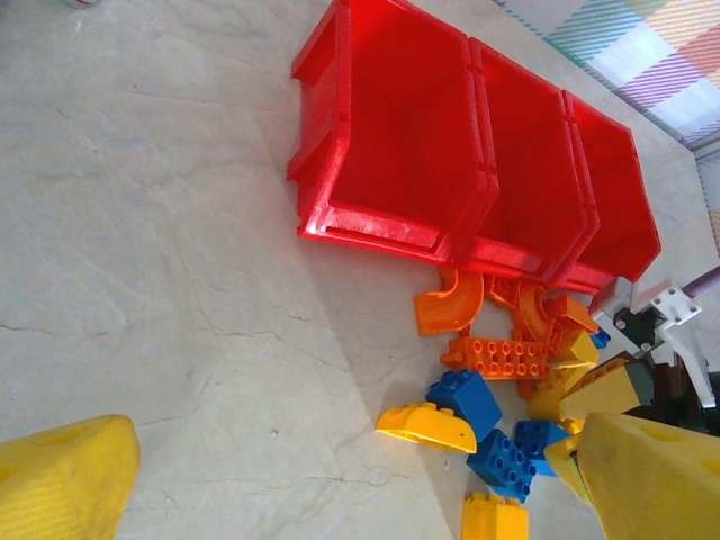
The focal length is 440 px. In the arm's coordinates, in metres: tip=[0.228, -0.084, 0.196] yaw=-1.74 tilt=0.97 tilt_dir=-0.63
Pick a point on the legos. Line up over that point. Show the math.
Legos: at (501, 358)
Spot straight below the gripper: (173, 442)
Offset right in the image ≈ 0.238 m
Offset up in the image ≈ 0.064 m
Image right, in the arm's axes = (cos(yaw), sin(yaw)) = (cos(-1.74), sin(-1.74)) = (-0.168, -0.986)
Image up, in the arm's axes = (-sin(yaw), cos(yaw)) = (0.986, -0.168)
Move = offset right × image right + offset up × image up = 0.238 × (-0.168, -0.986) + 0.064 × (0.986, -0.168) = (0.023, -0.245) m
New position = tip + move = (0.228, -0.084) + (0.023, -0.245) = (0.251, -0.329) m
Distance to move = √(0.023² + (-0.245)²) = 0.246 m
Lined up already (within 0.02 m)? 0.246 ≥ 0.02, so no
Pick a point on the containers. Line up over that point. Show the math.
Containers: at (371, 228)
Spot straight below the gripper: (173, 442)
Offset right in the image ≈ 0.100 m
Offset up in the image ≈ 0.135 m
Image right, in the arm's axes = (cos(yaw), sin(yaw)) = (cos(-1.74), sin(-1.74)) = (-0.168, -0.986)
Image up, in the arm's axes = (-sin(yaw), cos(yaw)) = (0.986, -0.168)
Move = offset right × image right + offset up × image up = 0.100 × (-0.168, -0.986) + 0.135 × (0.986, -0.168) = (0.116, -0.121) m
New position = tip + move = (0.228, -0.084) + (0.116, -0.121) = (0.344, -0.205) m
Distance to move = √(0.116² + (-0.121)²) = 0.168 m
Lined up already (within 0.02 m)? 0.168 ≥ 0.02, so no
